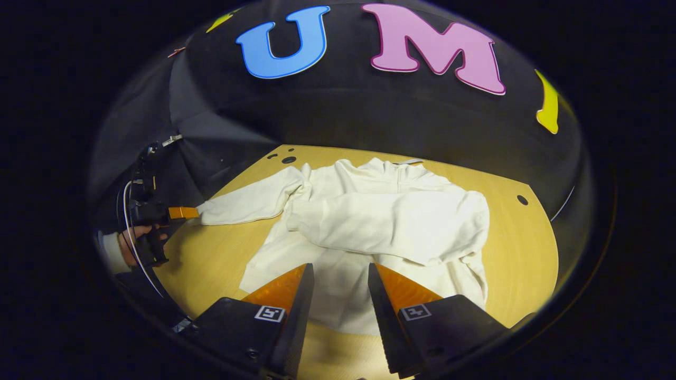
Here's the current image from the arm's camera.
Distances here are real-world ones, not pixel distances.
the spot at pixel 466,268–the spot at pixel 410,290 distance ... 23.3 cm
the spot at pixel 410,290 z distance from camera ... 9.1 cm
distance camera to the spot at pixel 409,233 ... 26.4 cm
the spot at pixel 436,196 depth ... 34.5 cm
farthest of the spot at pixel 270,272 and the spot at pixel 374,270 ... the spot at pixel 270,272
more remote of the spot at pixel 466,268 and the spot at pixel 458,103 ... the spot at pixel 458,103
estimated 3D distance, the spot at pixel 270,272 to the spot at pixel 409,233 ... 24.8 cm
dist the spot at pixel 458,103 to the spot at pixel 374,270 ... 48.6 cm
